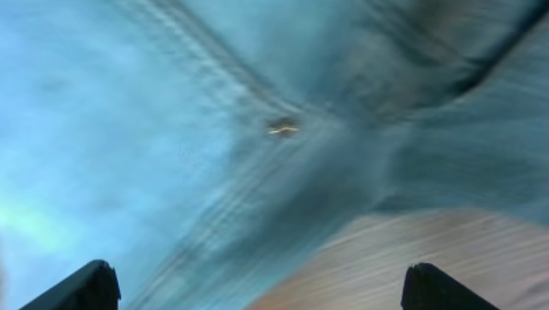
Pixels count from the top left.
### Kindly provide the distance between pixel column 315, row 166 and pixel column 497, row 141.
A. 0.6 in
B. 2.8 in
C. 0.3 in
D. 1.3 in
B. 2.8 in

### If you measured straight from pixel column 292, row 307 to pixel column 37, row 168 with a ruler, what would you get?
A. 5.9 in
B. 2.9 in
A. 5.9 in

### How far does pixel column 292, row 307 lie from the point of view of this shot?
A. 22.3 in
B. 14.2 in
C. 9.1 in
D. 34.9 in
C. 9.1 in

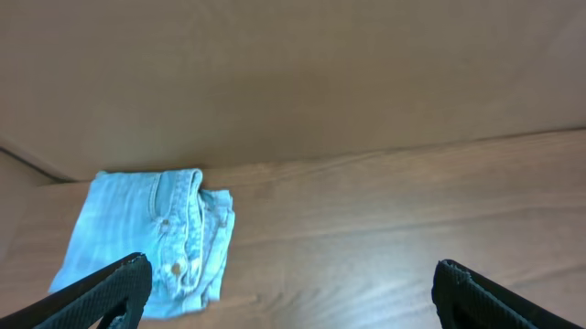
### Kindly provide the distance between pixel column 101, row 26 and pixel column 467, row 89.
A. 9.9 in
B. 19.7 in
B. 19.7 in

### If you measured straight from pixel column 504, row 26 to pixel column 430, row 115 with a ruler, what would you get?
A. 15.8 in
B. 10.4 in
C. 6.8 in
D. 4.5 in
C. 6.8 in

### How far does pixel column 439, row 208 lie from the point of view of this shot?
A. 21.2 in
B. 39.2 in
A. 21.2 in

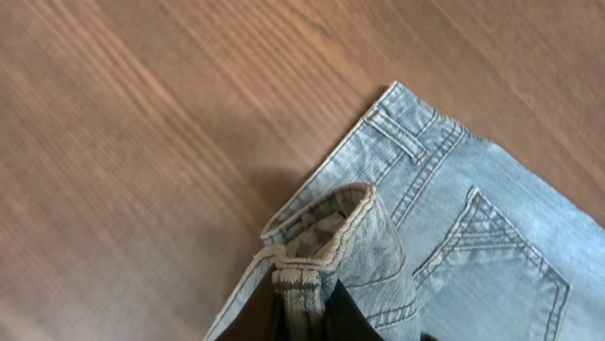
### Kindly provide the distance between pixel column 16, row 162 and pixel column 29, row 242.
A. 2.1 in
B. 1.2 in
A. 2.1 in

### If you measured straight from pixel column 233, row 125 to pixel column 184, row 218 with a ruler, what would you get?
A. 11.9 in
B. 4.6 in
C. 7.4 in
D. 2.9 in
D. 2.9 in

### How far does pixel column 184, row 218 lie from the point of view of this shot?
A. 4.4 in
B. 8.3 in
C. 15.9 in
D. 30.3 in
B. 8.3 in

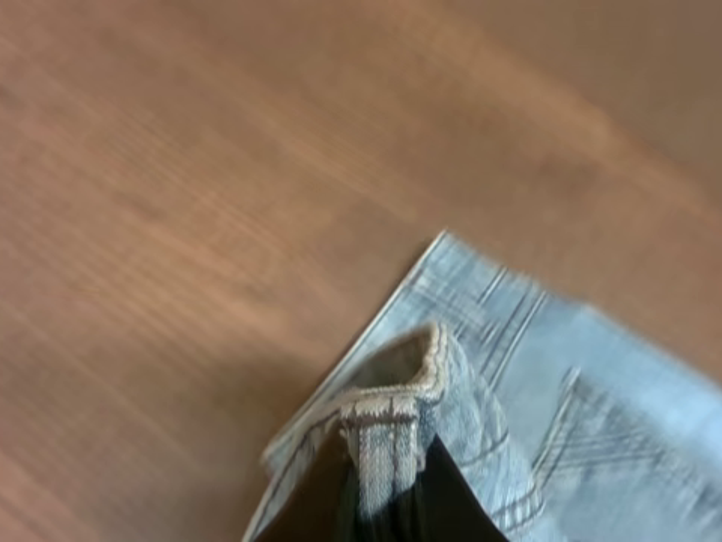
### Kindly provide the distance between pixel column 590, row 283 and pixel column 268, row 97.
A. 1.3 in
B. 4.7 in
C. 2.5 in
D. 8.9 in
D. 8.9 in

### If you measured straight from pixel column 229, row 110 to pixel column 606, row 62 with a ruler, what would you get?
A. 9.4 in
B. 4.5 in
A. 9.4 in

### How far does pixel column 268, row 97 lie from the point of view of this shot?
A. 12.1 in
B. 3.4 in
C. 6.4 in
A. 12.1 in

